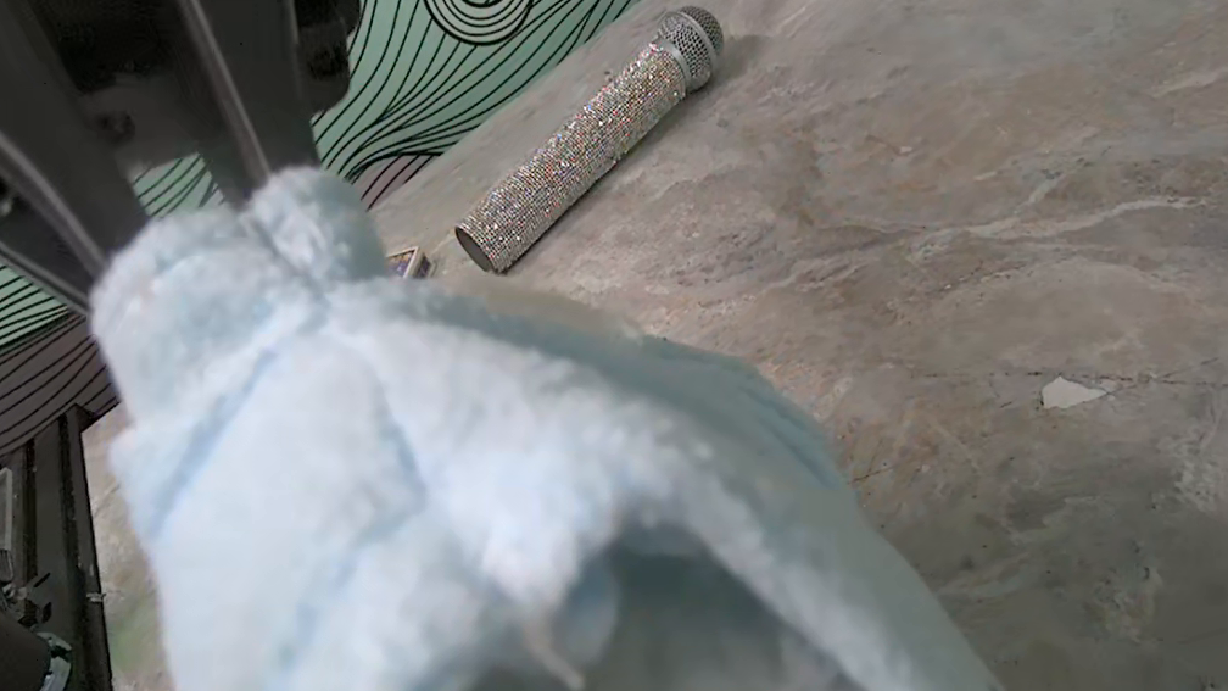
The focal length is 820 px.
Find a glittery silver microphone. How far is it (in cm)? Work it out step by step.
Location: (671, 67)
Endpoints: (474, 261), (715, 20)
Size in the image = sqrt((715 - 474)^2 + (261 - 20)^2) = 341 px
True size ≈ 22.9 cm
Distance = focal length * true size / size in the image = 820 * 22.9 / 341 = 55.1 cm
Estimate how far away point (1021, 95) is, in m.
0.442
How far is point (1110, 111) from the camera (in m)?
0.405
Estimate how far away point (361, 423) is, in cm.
6.7
